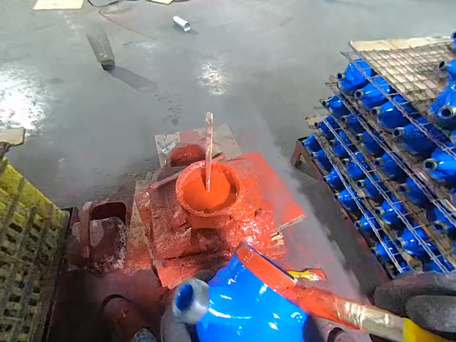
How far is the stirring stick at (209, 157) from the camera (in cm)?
51.6
